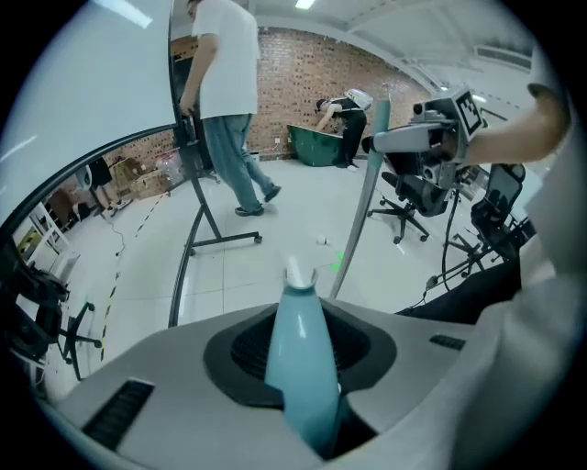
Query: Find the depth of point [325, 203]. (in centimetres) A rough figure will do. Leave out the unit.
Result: 143
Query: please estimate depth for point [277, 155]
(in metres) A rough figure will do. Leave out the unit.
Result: 2.37
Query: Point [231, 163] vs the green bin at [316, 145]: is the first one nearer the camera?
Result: yes
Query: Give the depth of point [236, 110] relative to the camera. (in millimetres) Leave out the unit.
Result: 565
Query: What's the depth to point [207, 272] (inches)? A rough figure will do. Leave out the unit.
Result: 32
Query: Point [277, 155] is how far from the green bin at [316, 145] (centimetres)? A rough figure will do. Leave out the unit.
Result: 79
